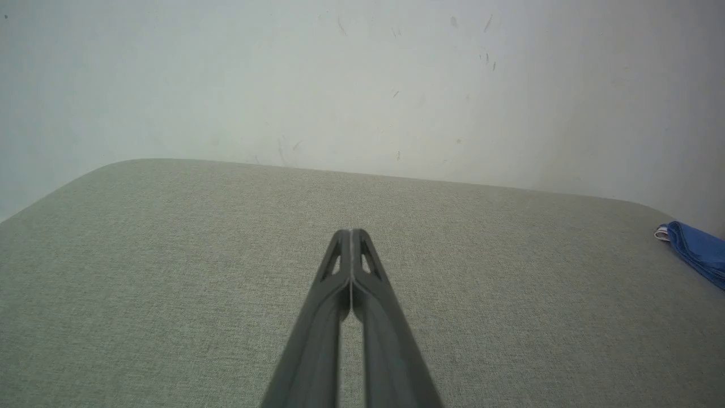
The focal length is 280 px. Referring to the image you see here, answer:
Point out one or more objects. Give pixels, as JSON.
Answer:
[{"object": "garment", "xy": [694, 249]}]

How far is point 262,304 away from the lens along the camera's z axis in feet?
0.749

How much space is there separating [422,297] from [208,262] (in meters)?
0.203

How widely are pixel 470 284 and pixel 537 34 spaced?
20.21 inches

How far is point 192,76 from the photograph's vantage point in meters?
0.545

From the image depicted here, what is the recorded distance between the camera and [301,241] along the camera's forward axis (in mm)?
296

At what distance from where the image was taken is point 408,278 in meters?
0.267

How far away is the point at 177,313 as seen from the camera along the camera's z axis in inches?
8.53

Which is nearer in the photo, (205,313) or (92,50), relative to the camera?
(205,313)

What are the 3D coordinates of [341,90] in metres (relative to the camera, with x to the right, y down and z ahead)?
(-0.040, -0.253, 0.559)

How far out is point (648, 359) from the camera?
0.223 meters

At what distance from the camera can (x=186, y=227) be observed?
30.3 cm

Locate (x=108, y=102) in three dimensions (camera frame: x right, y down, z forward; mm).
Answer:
(-547, -245, 573)

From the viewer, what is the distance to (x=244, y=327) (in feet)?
0.695

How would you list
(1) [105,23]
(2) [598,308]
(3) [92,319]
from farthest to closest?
(1) [105,23] > (2) [598,308] > (3) [92,319]

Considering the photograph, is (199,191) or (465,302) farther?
(199,191)

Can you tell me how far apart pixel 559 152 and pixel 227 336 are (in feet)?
2.404

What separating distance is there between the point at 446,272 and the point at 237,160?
1.849ft
